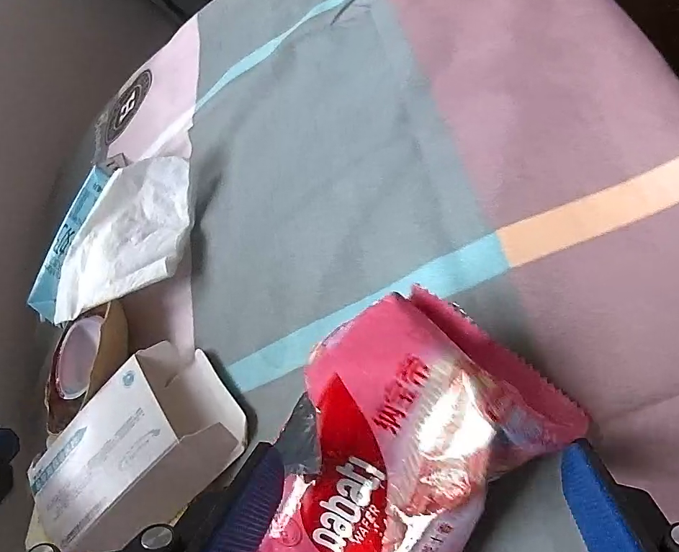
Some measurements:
what is distance of the pink wafer packet at (415, 468) to the camera
Answer in millimetres. A rough figure will do. Just the number.
103

Is point (496, 73) or point (677, 352) the nearer one?
point (677, 352)

how far is the pink wafer packet at (415, 468) from point (110, 243) in real life
Answer in millimetres. A rough figure will do. Just the number.
223

Point (336, 271) and point (110, 243): which is further from the camera?
point (110, 243)

What's the camera's distance to point (180, 416)? Answer in millimetres. A rough figure will do. Just the number.
189

Point (359, 168) and point (514, 346): which of them is farther from the lens?
point (359, 168)

Between point (180, 416) and point (359, 168), what's the distance? Answer in millimetres. A rough figure will do. Just the number.
137

